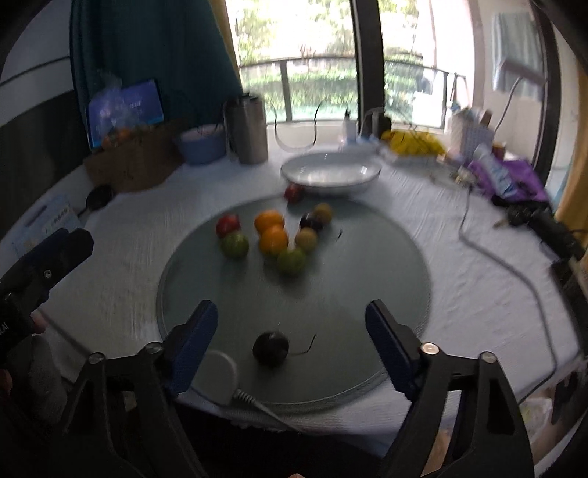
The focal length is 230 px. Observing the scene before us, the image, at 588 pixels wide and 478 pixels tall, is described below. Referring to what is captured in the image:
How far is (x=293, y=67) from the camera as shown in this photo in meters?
1.53

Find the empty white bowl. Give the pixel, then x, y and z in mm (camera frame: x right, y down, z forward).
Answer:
[331, 173], at (76, -126, 408)

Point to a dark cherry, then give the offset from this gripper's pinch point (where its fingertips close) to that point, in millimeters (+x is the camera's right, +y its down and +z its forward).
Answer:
(271,348), offset (-15, 41, 20)

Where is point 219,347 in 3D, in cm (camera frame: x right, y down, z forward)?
(-6.3, 9.4, 17.7)

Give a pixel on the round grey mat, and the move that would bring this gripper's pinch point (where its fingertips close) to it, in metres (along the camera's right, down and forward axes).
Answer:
(368,294), offset (0.073, 0.015, 0.075)

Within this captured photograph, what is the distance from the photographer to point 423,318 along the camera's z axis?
0.17 metres

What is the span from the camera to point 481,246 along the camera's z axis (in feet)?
0.73

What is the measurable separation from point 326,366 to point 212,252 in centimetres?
19.3

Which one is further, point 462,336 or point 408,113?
point 408,113

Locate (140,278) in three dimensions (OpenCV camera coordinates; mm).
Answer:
(-200, 50, 252)

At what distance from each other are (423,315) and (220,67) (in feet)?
1.99

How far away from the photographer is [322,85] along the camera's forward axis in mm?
1627

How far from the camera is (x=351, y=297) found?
0.20 m

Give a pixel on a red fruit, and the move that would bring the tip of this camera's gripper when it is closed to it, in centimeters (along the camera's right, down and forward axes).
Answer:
[228,224], offset (-8.0, -5.6, 14.8)

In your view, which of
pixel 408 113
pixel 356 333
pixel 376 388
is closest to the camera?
pixel 376 388

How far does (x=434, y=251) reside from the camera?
234 millimetres

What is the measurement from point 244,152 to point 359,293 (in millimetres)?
403

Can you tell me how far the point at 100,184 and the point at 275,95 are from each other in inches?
68.62

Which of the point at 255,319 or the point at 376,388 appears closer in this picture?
the point at 376,388

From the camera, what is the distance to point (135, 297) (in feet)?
0.74

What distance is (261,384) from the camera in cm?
14.9
